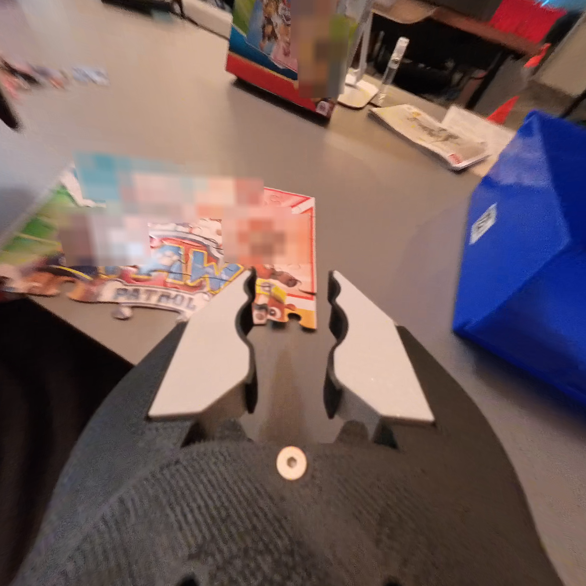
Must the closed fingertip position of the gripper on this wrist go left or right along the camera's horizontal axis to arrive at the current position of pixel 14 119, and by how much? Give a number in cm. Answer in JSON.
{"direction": "left", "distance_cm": 17.2}

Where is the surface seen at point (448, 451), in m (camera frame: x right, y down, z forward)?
(0.035, 0.036, 0.055)

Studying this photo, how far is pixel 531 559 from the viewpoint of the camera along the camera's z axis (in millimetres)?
41

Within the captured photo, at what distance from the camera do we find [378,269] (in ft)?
0.783

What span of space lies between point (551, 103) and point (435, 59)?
180.27 inches

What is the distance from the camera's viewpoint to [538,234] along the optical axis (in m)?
0.157

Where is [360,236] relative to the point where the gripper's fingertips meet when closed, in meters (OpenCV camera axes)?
(0.072, -0.046, 0.108)

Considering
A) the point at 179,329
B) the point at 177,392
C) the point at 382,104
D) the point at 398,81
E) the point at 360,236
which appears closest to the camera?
the point at 177,392

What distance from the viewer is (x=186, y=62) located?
40.9 cm

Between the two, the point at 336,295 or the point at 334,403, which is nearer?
the point at 334,403

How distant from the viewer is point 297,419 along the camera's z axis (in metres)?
0.153

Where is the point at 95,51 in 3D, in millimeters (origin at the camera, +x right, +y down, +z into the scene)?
(-291, -357, 363)

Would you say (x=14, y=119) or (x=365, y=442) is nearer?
(x=365, y=442)

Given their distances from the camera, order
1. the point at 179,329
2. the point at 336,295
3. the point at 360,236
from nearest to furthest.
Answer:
the point at 179,329
the point at 336,295
the point at 360,236

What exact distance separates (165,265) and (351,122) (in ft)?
1.305

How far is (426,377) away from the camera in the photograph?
72 mm

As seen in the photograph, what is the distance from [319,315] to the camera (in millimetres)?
198

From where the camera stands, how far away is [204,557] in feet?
0.127

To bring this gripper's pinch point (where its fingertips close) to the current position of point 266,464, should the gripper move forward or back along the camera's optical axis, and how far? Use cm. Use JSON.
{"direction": "back", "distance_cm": 10.3}

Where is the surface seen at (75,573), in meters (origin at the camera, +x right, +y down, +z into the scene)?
(-0.033, 0.043, 0.037)

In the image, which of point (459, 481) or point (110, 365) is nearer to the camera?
point (459, 481)

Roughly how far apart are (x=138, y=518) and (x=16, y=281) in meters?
0.205

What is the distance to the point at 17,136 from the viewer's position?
0.778 ft

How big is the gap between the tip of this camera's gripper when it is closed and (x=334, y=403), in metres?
0.091

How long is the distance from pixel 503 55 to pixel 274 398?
2034 mm

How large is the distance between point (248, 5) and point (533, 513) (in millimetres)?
604

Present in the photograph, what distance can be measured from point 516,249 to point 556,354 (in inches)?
2.87
